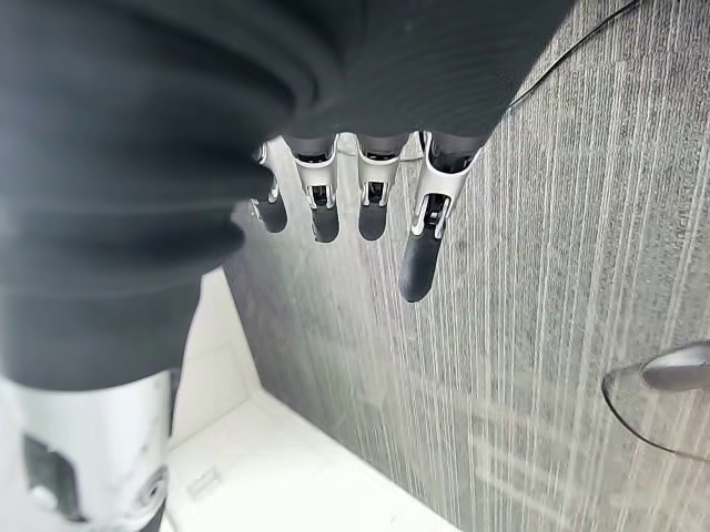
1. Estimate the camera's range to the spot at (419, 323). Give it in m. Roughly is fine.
0.98 metres
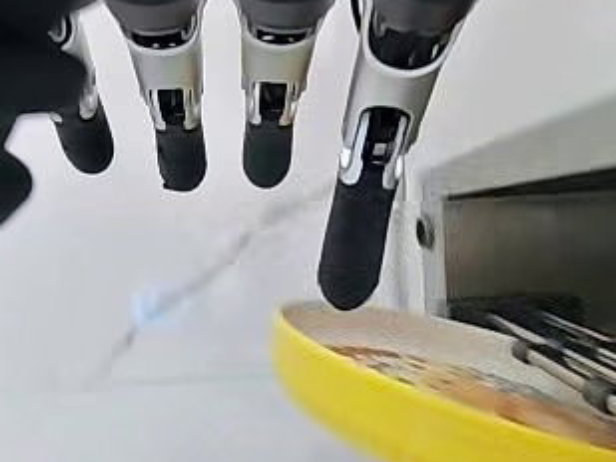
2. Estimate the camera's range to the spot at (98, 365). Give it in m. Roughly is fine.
0.59 metres
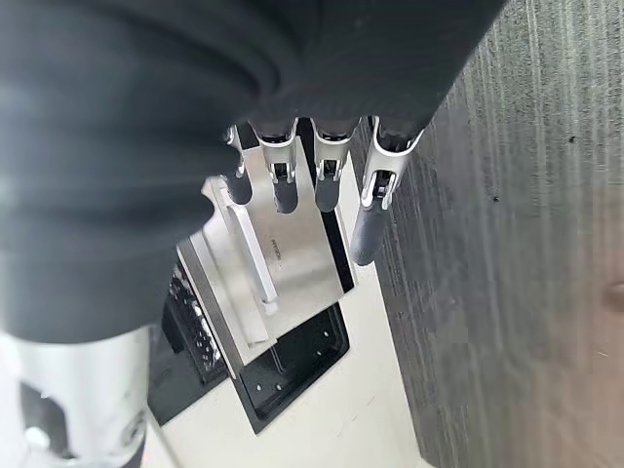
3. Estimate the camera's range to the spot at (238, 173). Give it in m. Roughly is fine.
0.15 metres
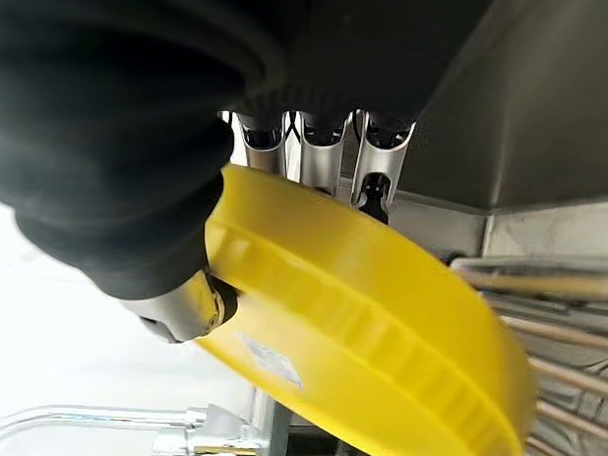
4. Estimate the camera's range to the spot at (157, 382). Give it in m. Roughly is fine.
0.42 metres
